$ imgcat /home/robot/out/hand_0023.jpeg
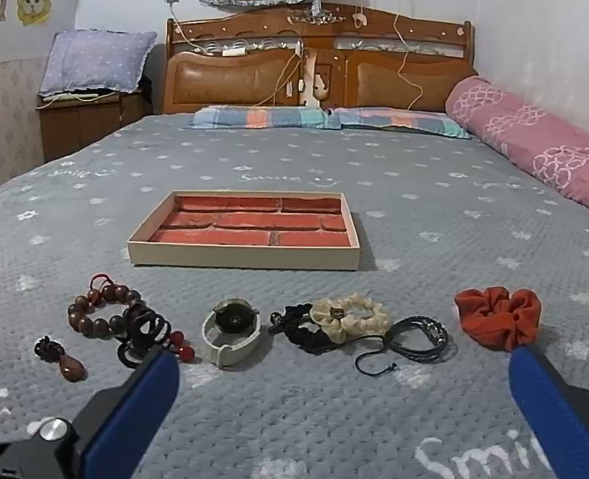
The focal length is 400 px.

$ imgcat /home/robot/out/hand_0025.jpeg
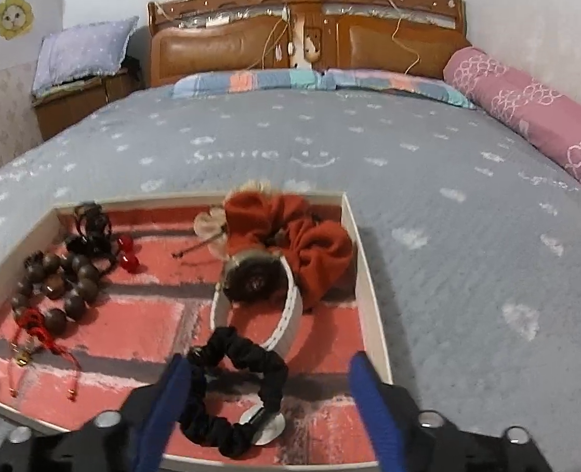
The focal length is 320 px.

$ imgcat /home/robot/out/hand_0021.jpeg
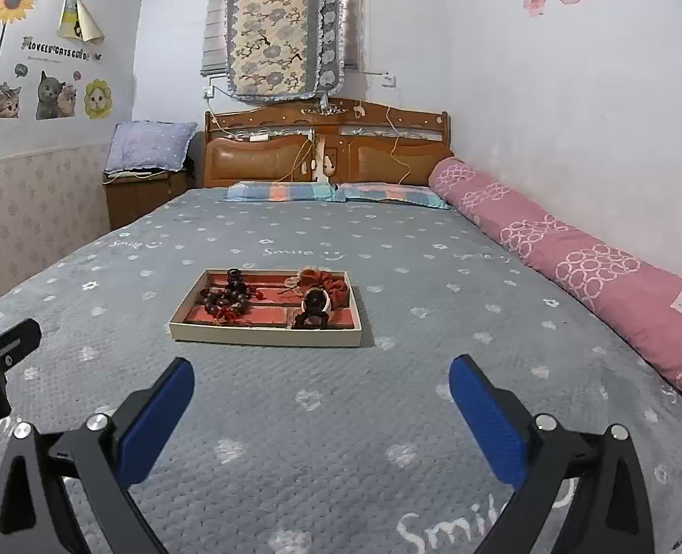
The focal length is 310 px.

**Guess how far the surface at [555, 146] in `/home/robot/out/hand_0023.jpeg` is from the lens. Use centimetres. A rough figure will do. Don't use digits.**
One hundred three centimetres

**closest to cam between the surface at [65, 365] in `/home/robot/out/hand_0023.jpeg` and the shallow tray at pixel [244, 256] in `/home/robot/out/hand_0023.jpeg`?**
The surface at [65, 365] in `/home/robot/out/hand_0023.jpeg`

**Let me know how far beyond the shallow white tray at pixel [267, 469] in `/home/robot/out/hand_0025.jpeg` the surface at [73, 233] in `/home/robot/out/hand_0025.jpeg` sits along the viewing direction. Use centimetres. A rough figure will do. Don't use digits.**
Twenty-one centimetres

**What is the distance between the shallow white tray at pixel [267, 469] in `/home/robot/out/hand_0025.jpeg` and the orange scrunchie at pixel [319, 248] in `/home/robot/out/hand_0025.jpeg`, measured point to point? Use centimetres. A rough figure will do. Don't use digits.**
Fifteen centimetres

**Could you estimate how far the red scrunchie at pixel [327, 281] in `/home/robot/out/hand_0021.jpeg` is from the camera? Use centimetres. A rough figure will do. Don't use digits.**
Sixty-five centimetres

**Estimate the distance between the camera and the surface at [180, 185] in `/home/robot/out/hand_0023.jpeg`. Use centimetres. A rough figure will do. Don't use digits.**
Ninety-three centimetres

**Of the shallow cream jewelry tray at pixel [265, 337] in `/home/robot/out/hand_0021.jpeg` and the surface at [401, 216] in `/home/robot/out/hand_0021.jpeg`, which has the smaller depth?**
The shallow cream jewelry tray at pixel [265, 337] in `/home/robot/out/hand_0021.jpeg`

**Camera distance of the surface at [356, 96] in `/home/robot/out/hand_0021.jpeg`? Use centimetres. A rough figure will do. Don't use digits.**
One hundred ninety-six centimetres

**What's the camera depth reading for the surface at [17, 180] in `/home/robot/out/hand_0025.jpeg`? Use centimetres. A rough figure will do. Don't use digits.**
Fifty-two centimetres

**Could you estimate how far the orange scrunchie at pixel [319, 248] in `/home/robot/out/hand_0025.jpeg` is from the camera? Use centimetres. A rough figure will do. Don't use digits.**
Twenty-three centimetres

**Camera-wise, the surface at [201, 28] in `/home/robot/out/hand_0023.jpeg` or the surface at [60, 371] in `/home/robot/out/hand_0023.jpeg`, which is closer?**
The surface at [60, 371] in `/home/robot/out/hand_0023.jpeg`

